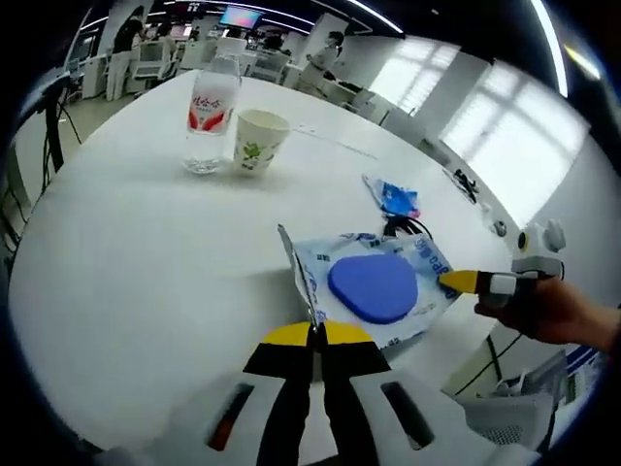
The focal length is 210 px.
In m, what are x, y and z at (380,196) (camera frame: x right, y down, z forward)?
(0.131, -0.071, 0.406)

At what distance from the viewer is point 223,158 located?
0.908 feet

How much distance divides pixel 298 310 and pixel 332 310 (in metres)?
0.05

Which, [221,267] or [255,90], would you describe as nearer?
[221,267]

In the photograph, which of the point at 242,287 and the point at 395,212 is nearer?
the point at 242,287

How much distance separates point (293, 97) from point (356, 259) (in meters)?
0.79

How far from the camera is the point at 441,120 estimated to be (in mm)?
2377

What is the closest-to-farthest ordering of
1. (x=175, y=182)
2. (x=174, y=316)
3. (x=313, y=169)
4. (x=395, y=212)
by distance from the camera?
(x=174, y=316) < (x=175, y=182) < (x=313, y=169) < (x=395, y=212)

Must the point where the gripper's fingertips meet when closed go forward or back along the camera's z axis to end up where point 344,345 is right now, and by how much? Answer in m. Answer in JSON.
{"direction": "back", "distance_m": 0.041}

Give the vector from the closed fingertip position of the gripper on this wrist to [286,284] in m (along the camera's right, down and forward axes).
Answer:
(-0.028, 0.002, 0.072)

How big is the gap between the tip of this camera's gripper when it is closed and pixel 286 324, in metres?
0.06

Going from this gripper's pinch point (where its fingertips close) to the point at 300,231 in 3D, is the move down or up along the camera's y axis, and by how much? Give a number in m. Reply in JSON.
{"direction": "up", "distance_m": 0.050}

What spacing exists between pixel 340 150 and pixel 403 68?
14.527ft

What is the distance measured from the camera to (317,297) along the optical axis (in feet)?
0.50

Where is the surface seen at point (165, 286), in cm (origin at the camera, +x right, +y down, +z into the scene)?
(-13.2, 4.8, 13.8)

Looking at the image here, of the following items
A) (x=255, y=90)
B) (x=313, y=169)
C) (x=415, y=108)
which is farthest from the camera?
(x=415, y=108)

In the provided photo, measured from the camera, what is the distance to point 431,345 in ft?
0.72

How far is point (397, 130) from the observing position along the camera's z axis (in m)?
1.73

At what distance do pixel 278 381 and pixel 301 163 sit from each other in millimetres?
352

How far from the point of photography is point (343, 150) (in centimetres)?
50.6

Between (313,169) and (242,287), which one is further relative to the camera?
(313,169)

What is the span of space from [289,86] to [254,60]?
752mm

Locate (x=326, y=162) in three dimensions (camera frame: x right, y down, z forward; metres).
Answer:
(0.019, -0.142, 0.410)

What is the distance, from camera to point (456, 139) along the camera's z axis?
2.20 metres

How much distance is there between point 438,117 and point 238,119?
3.37 meters

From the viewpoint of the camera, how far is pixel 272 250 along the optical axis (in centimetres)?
21.6

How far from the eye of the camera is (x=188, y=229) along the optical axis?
0.602ft
